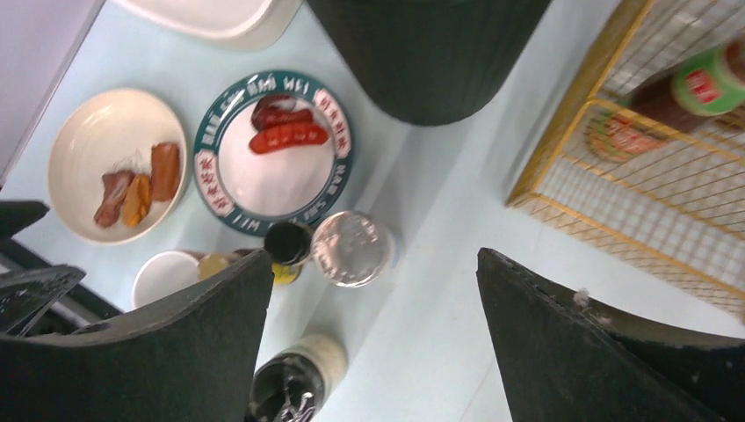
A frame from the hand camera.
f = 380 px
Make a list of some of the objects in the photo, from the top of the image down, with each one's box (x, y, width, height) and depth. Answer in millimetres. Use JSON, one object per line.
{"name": "gold wire rack", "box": [509, 0, 236, 318], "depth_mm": 381}
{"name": "black bin", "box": [308, 0, 242, 126], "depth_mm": 265}
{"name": "brown bottle", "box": [590, 35, 155, 127], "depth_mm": 244}
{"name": "green rimmed plate", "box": [193, 70, 160, 166], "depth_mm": 457}
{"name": "beige plate", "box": [47, 89, 141, 155], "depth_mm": 496}
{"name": "red sausage", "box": [254, 107, 60, 24], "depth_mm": 439}
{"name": "red sausage", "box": [249, 122, 80, 33], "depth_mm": 428}
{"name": "brown food piece", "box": [150, 142, 31, 59], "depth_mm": 463}
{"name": "brown food piece", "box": [94, 170, 40, 58], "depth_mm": 478}
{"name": "brown food piece", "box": [121, 174, 31, 53], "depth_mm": 465}
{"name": "white cup", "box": [132, 251, 72, 58], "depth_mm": 384}

